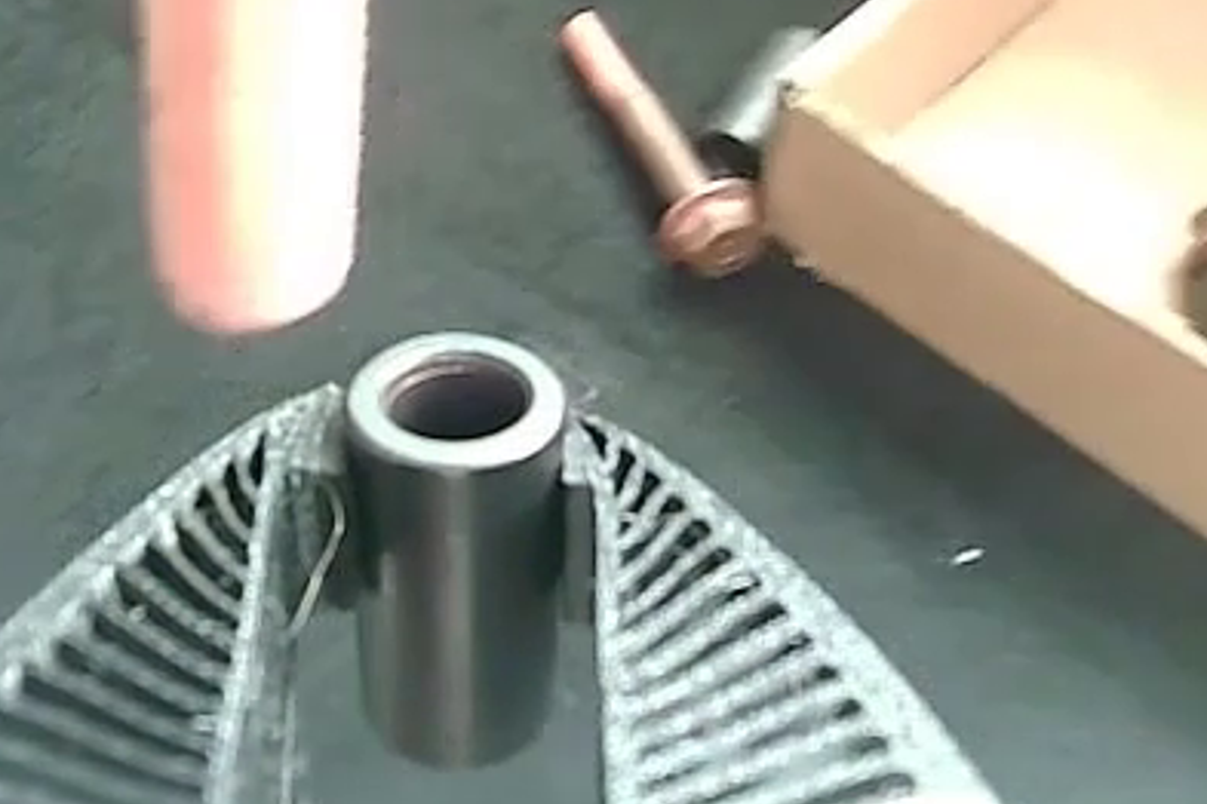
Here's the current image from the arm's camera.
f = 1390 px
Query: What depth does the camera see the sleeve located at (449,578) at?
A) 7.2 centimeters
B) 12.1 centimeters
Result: B
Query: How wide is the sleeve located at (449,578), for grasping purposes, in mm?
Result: 18 millimeters
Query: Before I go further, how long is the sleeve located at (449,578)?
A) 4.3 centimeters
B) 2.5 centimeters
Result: A
